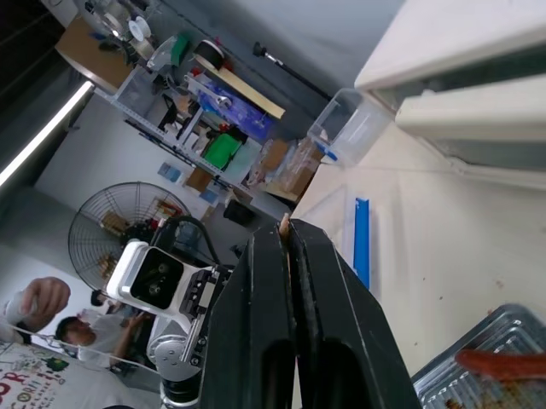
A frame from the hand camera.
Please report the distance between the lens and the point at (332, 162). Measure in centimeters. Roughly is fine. Looks like 81 centimeters.
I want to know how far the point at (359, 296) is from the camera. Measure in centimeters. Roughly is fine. The camera is 7 centimeters from the point at (359, 296).
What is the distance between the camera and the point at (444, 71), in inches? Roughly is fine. It's about 9 inches away.
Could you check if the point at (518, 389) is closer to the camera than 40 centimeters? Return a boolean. true
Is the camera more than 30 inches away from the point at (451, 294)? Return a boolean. false
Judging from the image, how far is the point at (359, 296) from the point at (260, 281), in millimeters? I get 19 millimeters.
